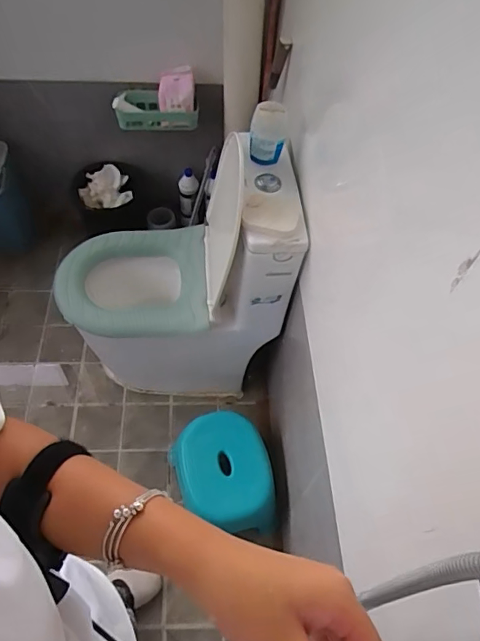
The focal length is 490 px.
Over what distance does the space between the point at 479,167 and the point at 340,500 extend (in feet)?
2.27

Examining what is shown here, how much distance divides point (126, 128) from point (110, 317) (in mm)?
713

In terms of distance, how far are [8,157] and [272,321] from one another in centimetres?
111.4

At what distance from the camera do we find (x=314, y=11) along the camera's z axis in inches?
47.67

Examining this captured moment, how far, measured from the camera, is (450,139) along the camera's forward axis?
3.373 ft

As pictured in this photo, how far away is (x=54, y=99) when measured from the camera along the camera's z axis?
1.52 m

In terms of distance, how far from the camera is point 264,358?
142.5 cm

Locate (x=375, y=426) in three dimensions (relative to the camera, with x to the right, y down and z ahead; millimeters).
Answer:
(247, 194, 909)

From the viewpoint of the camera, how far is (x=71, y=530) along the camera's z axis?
0.34 m

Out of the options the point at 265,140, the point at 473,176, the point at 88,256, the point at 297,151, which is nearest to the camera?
the point at 473,176

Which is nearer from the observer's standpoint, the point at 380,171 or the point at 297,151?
the point at 380,171

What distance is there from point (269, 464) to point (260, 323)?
0.35 m

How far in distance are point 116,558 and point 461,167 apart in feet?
3.25

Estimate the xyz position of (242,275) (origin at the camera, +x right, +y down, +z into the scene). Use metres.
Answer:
(0.004, -0.100, 1.080)

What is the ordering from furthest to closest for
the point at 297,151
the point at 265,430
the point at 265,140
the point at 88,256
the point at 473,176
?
1. the point at 265,430
2. the point at 88,256
3. the point at 297,151
4. the point at 265,140
5. the point at 473,176

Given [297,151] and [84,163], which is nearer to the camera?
[297,151]

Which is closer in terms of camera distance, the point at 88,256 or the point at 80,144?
the point at 88,256

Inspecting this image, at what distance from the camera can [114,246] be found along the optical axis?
141.3cm

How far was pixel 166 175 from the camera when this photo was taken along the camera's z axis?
72.25 inches

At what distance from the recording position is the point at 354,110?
1.17 m

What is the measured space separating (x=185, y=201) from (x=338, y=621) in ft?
5.74

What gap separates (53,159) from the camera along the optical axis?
169.4cm

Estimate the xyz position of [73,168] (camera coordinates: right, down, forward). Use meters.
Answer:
(-0.606, -0.551, 1.734)
